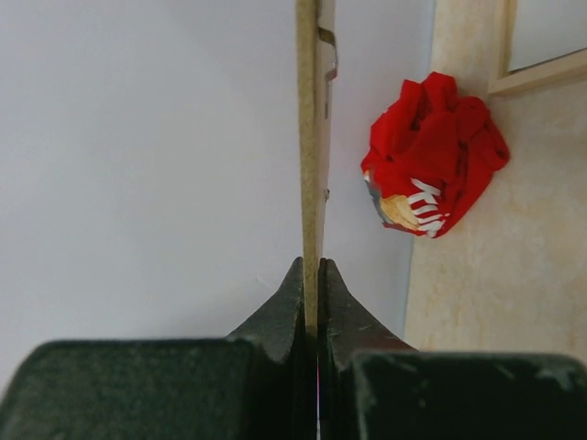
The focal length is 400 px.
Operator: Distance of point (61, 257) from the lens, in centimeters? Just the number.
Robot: 58.0
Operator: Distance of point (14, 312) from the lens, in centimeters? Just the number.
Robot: 57.6
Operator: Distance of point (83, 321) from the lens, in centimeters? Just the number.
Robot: 59.9
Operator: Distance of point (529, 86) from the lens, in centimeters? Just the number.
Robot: 42.2
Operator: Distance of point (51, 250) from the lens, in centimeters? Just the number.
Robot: 57.5
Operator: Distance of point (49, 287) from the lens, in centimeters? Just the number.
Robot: 58.1
